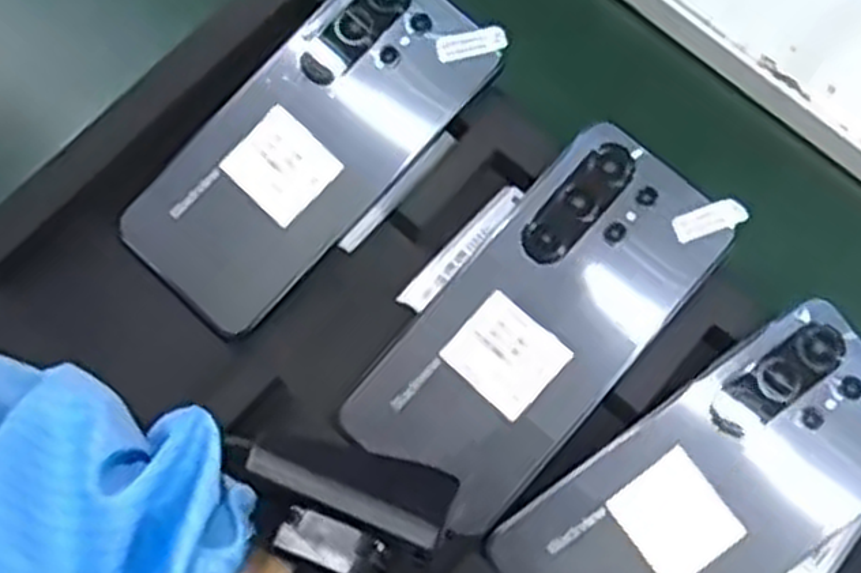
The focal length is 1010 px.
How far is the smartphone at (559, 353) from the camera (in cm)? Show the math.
Opposite edges: (670, 167), (412, 463)
Physical size parallel to the image plane ≈ 15.6 cm
Apparent size = √((670 - 412)² + (463 - 167)²) = 393 px
Depth = focal length · physical size / apparent size = 1010 · 15.6 / 393 = 40.1 cm
